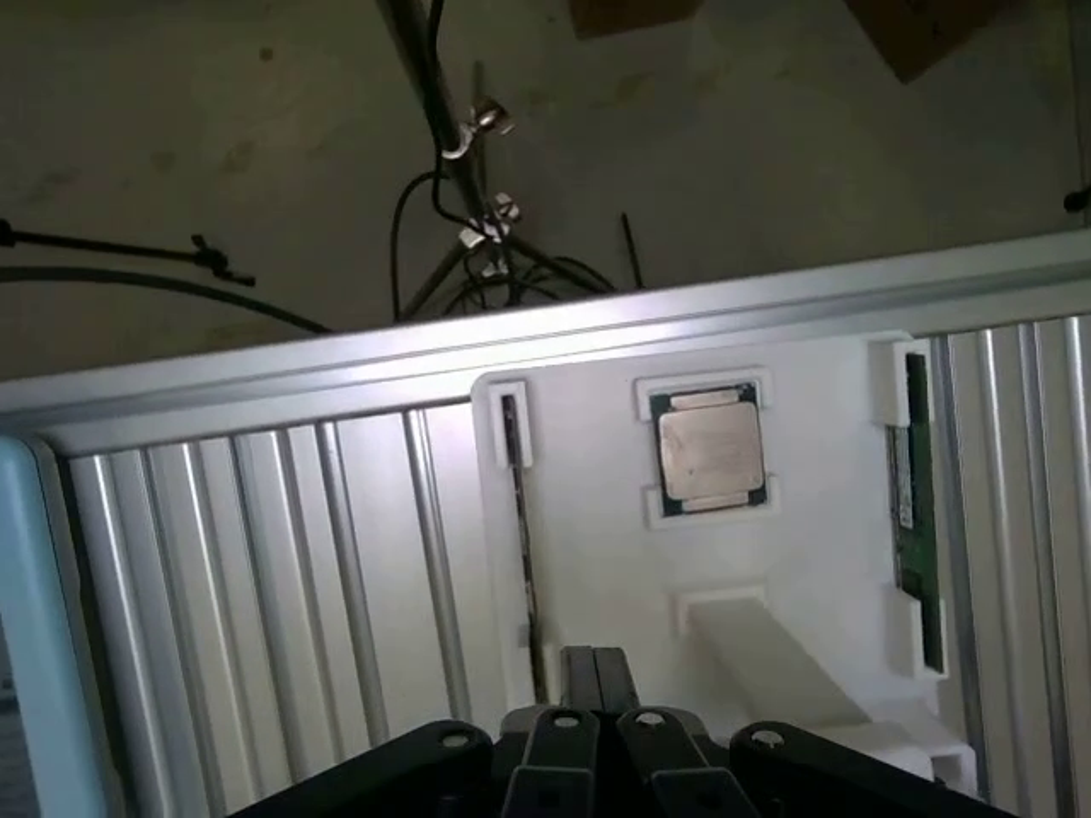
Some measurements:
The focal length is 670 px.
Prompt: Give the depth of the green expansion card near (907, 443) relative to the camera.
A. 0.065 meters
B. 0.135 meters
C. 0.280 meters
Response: C

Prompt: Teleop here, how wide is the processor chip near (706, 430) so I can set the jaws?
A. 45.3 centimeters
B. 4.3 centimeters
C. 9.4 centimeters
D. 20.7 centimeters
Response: B

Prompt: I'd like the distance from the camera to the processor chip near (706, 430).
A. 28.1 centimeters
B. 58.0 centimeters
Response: A

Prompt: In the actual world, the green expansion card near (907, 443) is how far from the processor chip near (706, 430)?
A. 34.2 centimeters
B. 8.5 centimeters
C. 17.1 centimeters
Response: B

